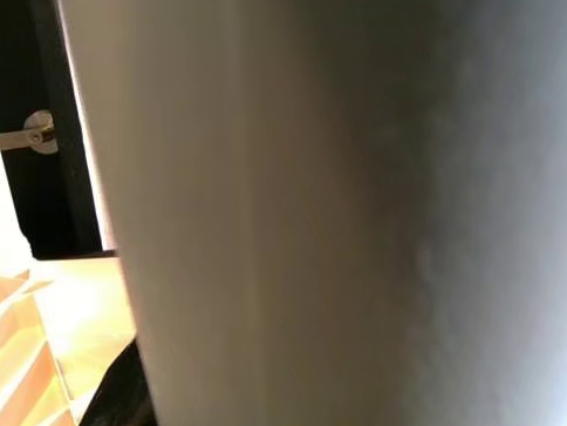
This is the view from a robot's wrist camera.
Operator: How far is the spot at pixel (320, 235) from where the picture was taken?
Options: 24 millimetres | 12 millimetres | 49 millimetres
Robot: 49 millimetres
Operator: Compared to the spot at pixel (410, 367), how much farther from the lens is the spot at pixel (76, 139)?
Options: 506 millimetres | 261 millimetres
Robot: 506 millimetres
Operator: I'd like the distance from the camera to the spot at pixel (250, 58).
Options: 44 millimetres | 21 millimetres | 10 millimetres
Robot: 44 millimetres
